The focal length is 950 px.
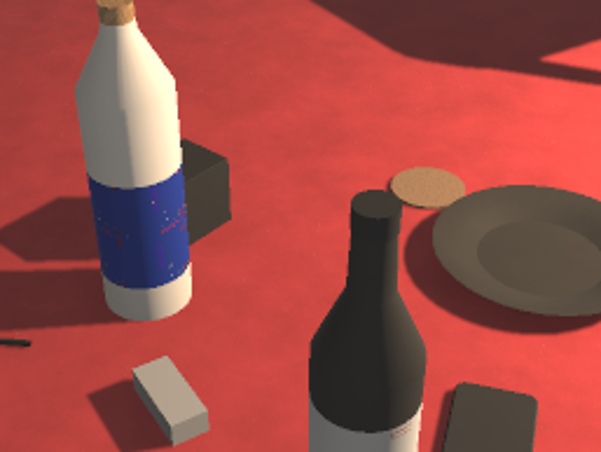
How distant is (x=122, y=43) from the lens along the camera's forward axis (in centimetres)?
78.3

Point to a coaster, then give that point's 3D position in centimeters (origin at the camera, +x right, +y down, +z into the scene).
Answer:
(426,188), at (14.6, -4.3, 111.1)

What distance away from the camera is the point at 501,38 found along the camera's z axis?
145.7cm

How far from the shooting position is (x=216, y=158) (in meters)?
1.018

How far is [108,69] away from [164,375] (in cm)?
26.9

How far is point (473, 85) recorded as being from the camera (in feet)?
4.369

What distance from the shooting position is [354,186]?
1122 millimetres

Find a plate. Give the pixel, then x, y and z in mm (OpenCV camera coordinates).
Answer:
(546, 249), at (258, 25, 1015)

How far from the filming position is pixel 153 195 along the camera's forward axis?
33.28 inches

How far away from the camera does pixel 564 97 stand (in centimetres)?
130.3

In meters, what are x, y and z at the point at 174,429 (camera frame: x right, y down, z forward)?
(-0.105, 0.169, 0.784)

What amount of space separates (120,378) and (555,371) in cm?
39.5

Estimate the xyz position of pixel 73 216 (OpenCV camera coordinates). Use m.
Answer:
(-0.258, -0.011, 1.070)

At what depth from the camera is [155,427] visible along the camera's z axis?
0.811 m
